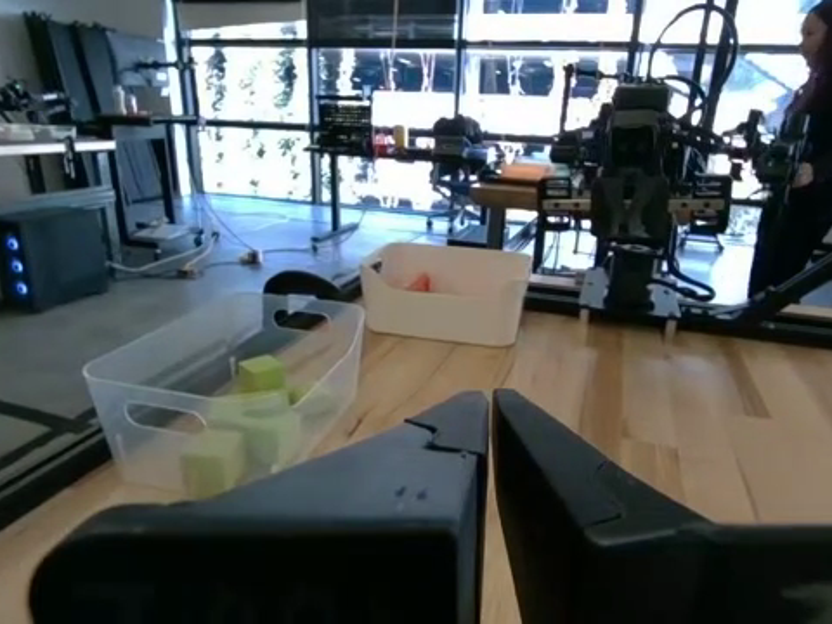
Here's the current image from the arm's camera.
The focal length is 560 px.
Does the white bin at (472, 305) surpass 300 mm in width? No.
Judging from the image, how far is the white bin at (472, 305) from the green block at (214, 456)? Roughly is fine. 338 mm.
